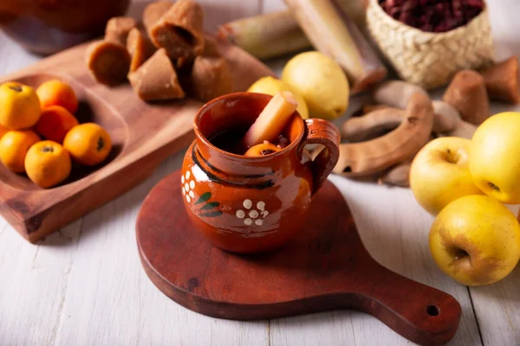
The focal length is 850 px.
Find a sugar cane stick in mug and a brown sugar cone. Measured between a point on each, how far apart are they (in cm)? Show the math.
Sugar cane stick in mug: pixel (271, 119), depth: about 56.4 cm
Brown sugar cone: pixel (156, 79), depth: about 70.2 cm
Gap in the image plane: about 10.3 cm
Depth gap = 70.2 - 56.4 = 13.8 cm
Distance = sqrt(gap in the image plane^2 + depth gap^2) = sqrt(10.3^2 + 13.8^2) = 17.2 cm
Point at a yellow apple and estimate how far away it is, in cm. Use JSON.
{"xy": [442, 173], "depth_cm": 61.9}
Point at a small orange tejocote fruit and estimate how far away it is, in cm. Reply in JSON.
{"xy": [87, 144], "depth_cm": 65.9}
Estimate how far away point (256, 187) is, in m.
0.556
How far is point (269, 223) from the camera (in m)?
0.569
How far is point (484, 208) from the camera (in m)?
0.578
